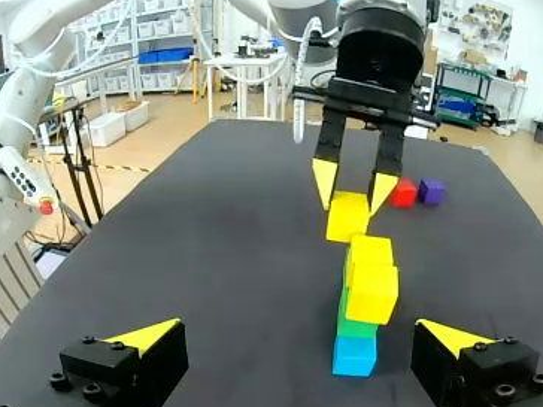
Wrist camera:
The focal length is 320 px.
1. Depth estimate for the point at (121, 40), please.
4112 mm
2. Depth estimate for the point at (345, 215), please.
247 mm
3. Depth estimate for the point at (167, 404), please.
198 mm
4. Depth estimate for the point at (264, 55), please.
2385 mm
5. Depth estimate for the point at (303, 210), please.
422 mm
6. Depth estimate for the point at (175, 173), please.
517 mm
